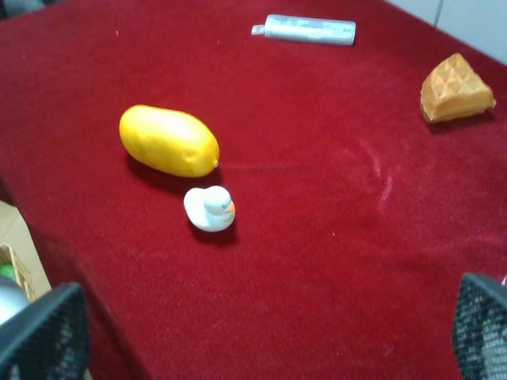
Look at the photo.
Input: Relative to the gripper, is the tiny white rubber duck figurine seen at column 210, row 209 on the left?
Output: Yes.
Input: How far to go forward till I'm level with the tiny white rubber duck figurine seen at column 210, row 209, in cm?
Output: Estimated 30.2 centimeters.
